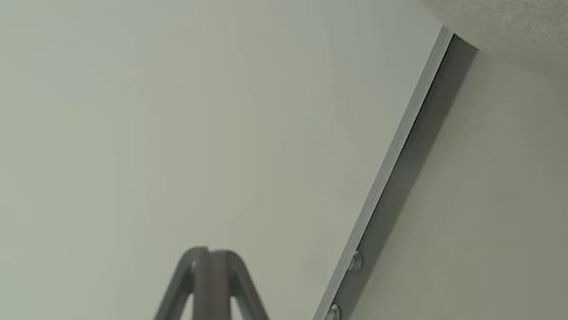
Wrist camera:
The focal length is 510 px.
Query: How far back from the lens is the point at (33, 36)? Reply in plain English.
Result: Looks like 56.6 centimeters.
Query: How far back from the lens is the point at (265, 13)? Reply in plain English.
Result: Looks like 63.9 centimeters.
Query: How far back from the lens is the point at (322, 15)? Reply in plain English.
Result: Looks like 66.1 centimeters.
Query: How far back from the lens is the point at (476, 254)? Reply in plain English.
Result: Looks like 67.9 centimeters.
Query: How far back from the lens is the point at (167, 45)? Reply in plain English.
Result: Looks like 61.7 centimeters.
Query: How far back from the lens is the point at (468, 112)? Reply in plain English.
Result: Looks like 75.5 centimeters.
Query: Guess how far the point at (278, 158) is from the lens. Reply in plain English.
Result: Looks like 71.7 centimeters.
